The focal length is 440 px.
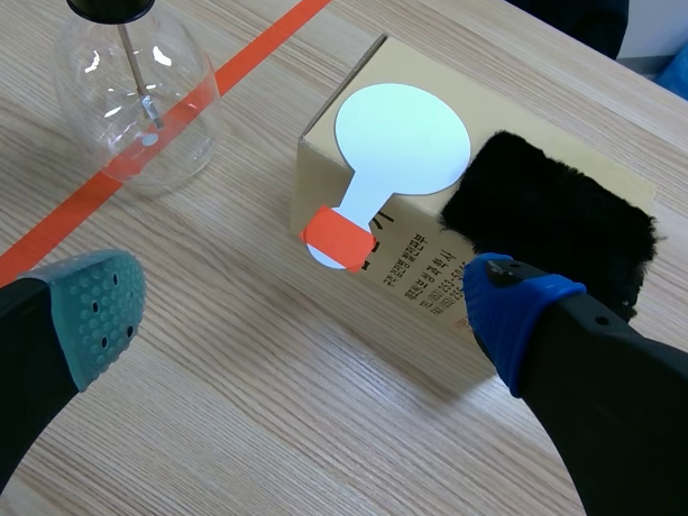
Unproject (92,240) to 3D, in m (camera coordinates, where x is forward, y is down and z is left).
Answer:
(0.285, -0.011, 0.164)

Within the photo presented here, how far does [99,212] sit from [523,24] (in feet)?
1.420

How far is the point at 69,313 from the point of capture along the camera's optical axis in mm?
87

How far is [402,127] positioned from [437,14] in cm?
27.5

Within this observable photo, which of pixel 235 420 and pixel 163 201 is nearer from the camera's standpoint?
pixel 235 420

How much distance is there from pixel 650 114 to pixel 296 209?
1.218ft

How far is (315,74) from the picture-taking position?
1.224ft

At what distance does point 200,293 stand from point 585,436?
0.805ft

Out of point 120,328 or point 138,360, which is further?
point 138,360

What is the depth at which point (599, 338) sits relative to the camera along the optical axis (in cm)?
7.4

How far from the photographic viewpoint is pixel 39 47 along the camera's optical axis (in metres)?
0.341

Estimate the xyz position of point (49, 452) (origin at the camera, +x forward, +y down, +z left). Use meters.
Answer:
(0.234, 0.105, 0.159)

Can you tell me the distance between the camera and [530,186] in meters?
0.216

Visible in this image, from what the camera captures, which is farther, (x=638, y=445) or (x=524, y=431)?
(x=524, y=431)

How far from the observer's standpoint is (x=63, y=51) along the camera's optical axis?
0.235 meters

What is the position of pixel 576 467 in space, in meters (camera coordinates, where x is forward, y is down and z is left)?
(0.081, 0.039, -0.043)

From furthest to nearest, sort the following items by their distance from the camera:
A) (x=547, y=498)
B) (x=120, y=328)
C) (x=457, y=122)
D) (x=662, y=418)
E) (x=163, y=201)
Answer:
(x=163, y=201) → (x=547, y=498) → (x=457, y=122) → (x=120, y=328) → (x=662, y=418)

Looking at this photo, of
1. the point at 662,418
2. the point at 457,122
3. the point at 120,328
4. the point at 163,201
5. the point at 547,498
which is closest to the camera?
the point at 662,418

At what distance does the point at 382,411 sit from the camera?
10.62 inches

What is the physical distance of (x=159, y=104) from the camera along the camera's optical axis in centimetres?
24.6

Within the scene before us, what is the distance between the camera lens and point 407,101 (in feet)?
0.765

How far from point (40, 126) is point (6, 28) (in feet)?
0.342

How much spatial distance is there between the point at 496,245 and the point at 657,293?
0.220m
